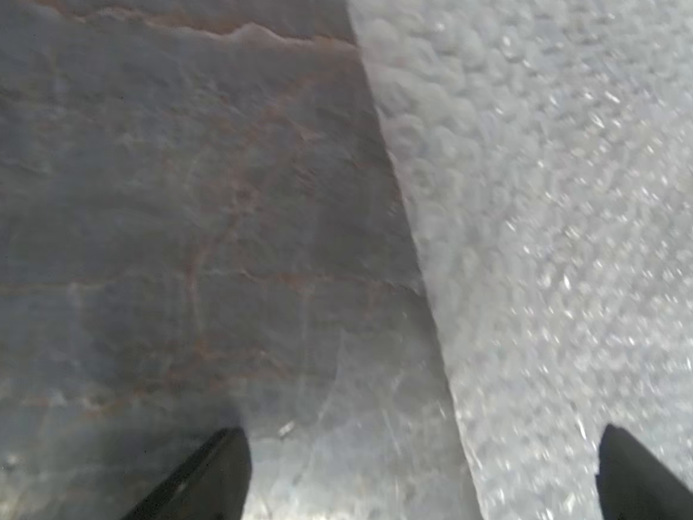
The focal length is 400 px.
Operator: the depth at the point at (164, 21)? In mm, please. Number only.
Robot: 92
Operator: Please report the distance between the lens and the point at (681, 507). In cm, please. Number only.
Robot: 6.2
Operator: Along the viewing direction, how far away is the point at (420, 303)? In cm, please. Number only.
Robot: 11.9
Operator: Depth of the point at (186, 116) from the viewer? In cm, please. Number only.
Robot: 9.5
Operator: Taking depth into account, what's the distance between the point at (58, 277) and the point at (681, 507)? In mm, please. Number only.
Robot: 123
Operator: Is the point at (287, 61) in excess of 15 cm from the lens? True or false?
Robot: False.
